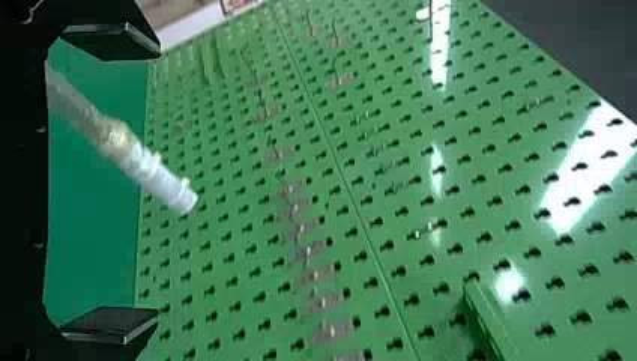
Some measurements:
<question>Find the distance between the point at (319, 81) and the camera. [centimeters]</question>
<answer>84.9 centimeters.</answer>
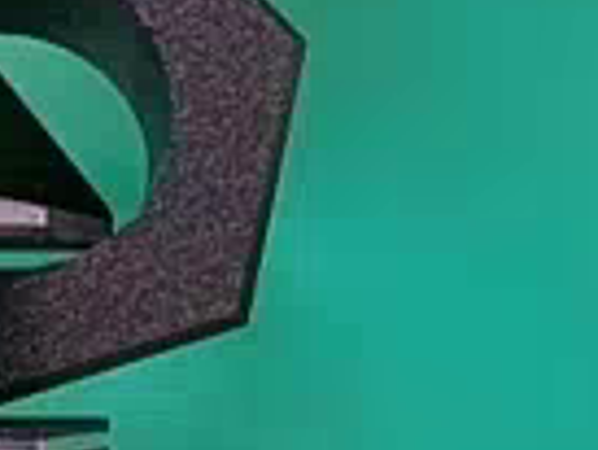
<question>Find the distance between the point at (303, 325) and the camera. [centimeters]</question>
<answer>45.6 centimeters.</answer>
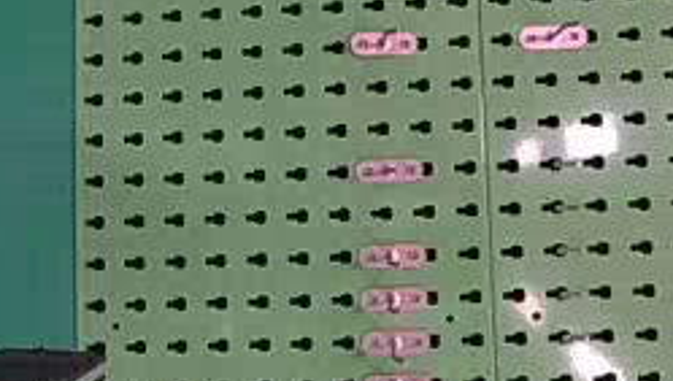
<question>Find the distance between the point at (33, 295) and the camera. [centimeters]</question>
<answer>66.3 centimeters.</answer>
